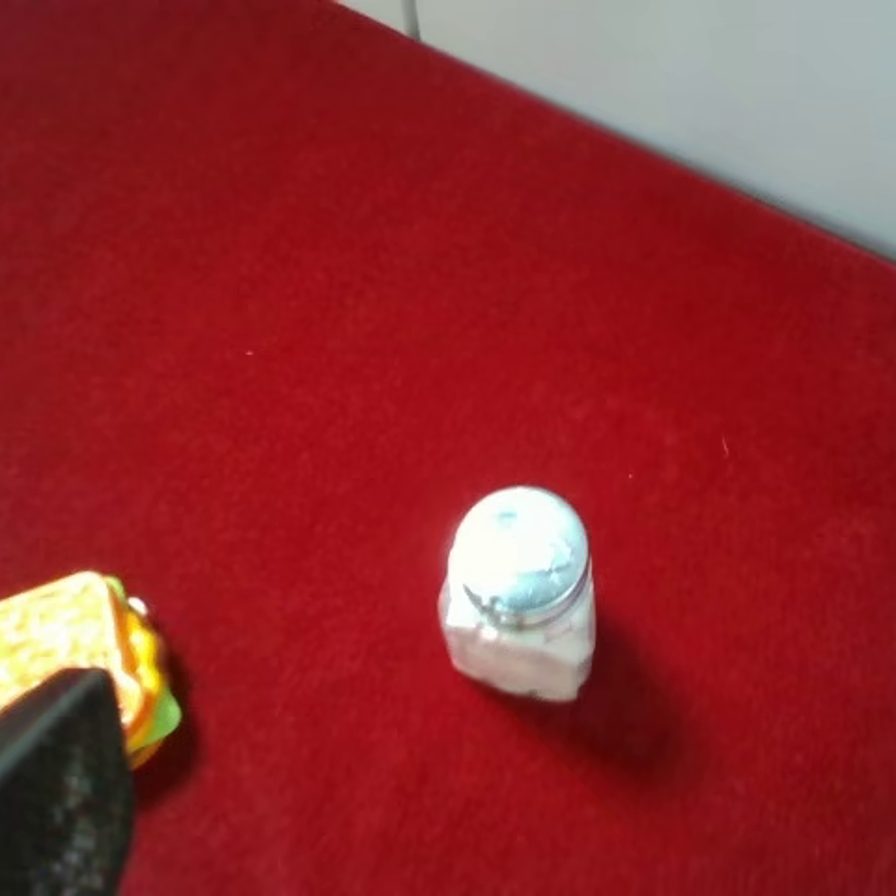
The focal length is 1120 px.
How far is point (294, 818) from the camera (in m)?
0.309
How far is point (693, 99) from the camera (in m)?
0.380
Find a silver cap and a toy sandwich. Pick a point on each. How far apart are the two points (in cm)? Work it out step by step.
Silver cap: pixel (519, 555), depth ≈ 25.1 cm
Toy sandwich: pixel (0, 648), depth ≈ 30.0 cm
Offset across the image ≈ 13.9 cm
Depth offset = 30.0 - 25.1 = 4.9 cm
Total distance = √(offset across the image² + depth offset²) = √(13.9² + 4.9²) = 14.7 cm
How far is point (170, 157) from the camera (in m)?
0.402
